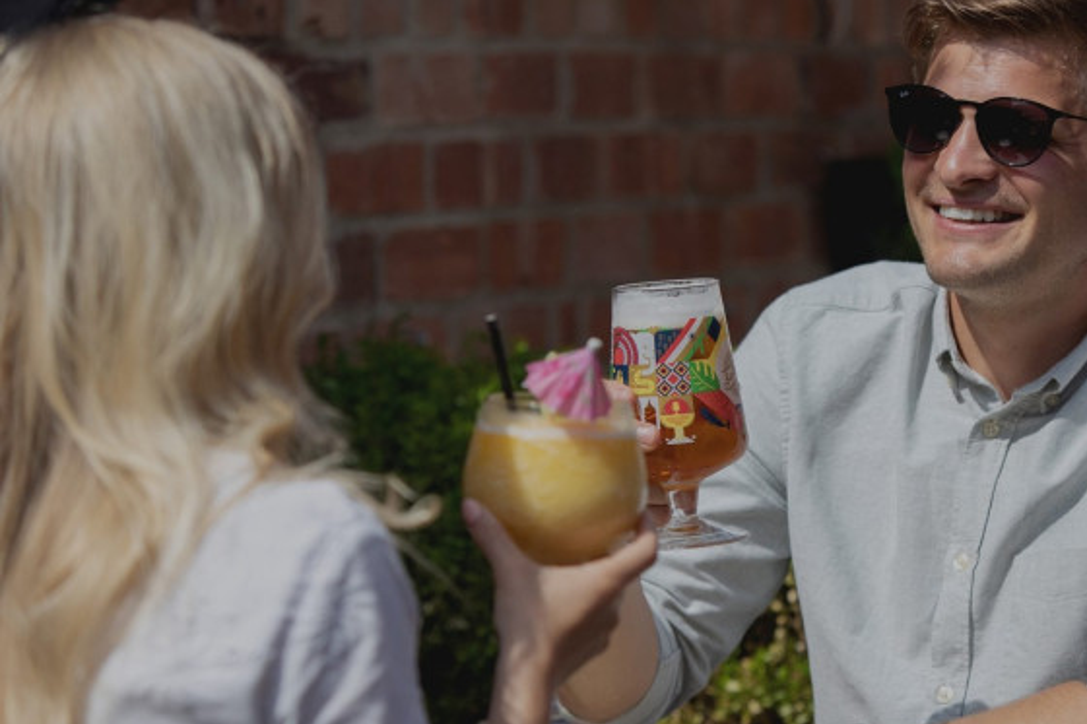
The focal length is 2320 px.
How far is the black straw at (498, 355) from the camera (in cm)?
203.1
